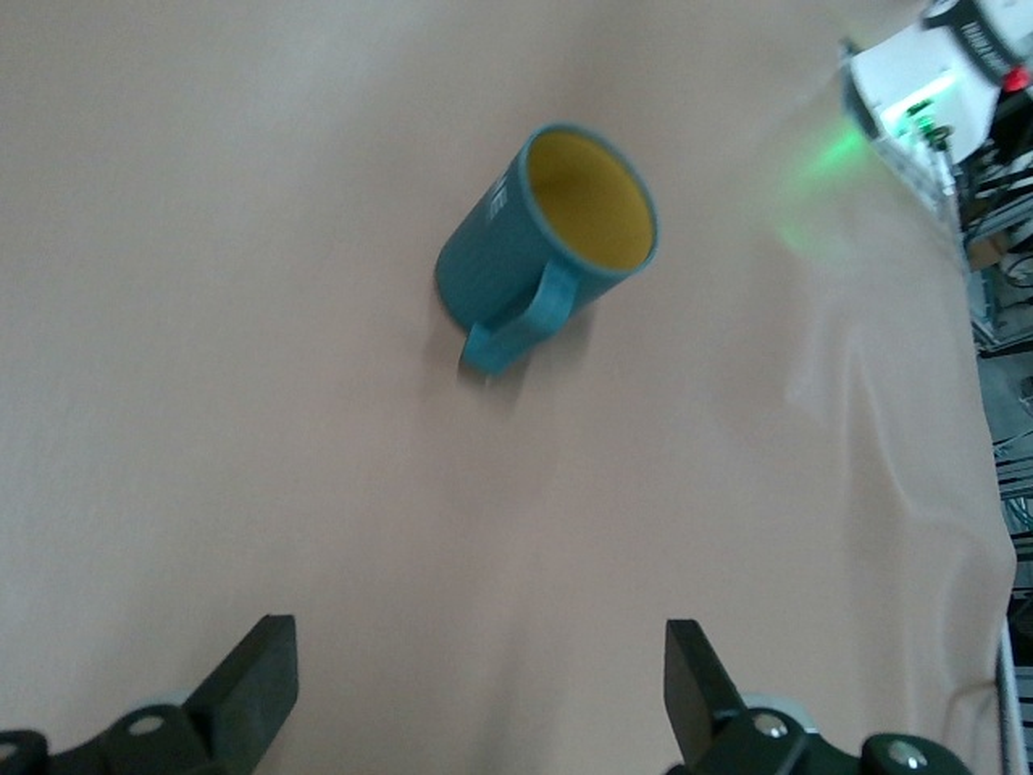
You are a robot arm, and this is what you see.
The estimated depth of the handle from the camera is 302 mm.
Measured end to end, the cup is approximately 119 mm.
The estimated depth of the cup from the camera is 290 mm.
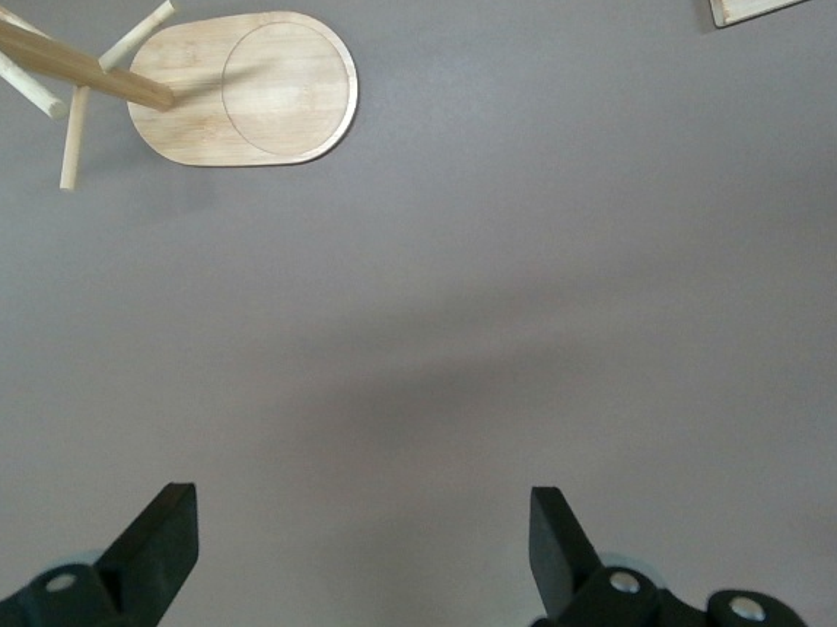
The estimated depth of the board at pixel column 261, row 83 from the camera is 524 mm.
